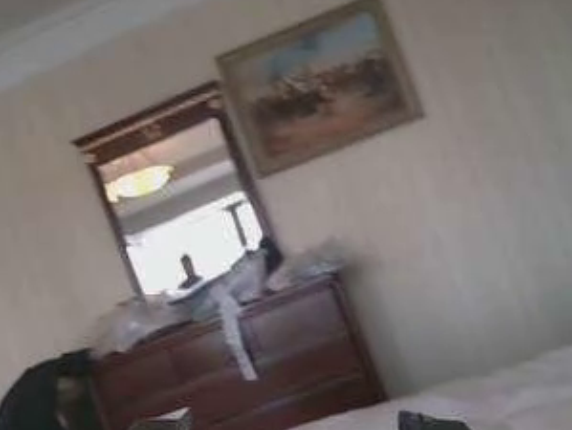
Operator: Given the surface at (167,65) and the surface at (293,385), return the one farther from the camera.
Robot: the surface at (167,65)
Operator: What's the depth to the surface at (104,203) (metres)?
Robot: around 3.6m
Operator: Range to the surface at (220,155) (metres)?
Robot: around 3.6m
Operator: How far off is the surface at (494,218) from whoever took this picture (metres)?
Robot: around 3.5m
